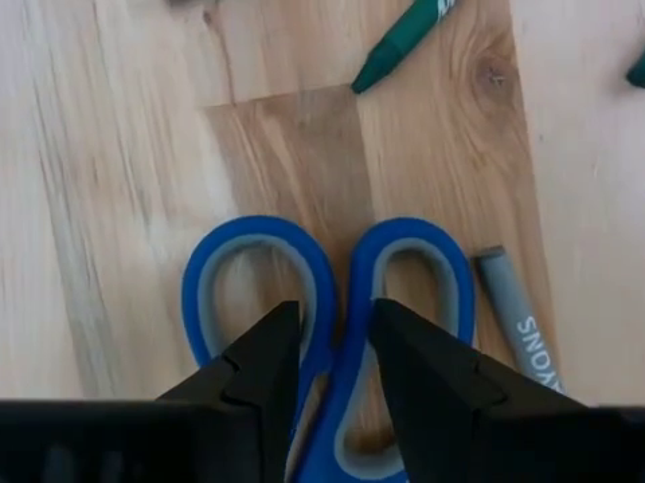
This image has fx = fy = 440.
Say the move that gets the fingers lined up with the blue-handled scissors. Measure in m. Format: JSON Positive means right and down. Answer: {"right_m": -0.004, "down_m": -0.010}
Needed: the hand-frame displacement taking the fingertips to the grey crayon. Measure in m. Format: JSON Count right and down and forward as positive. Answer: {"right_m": 0.044, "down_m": 0.004, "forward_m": 0.000}
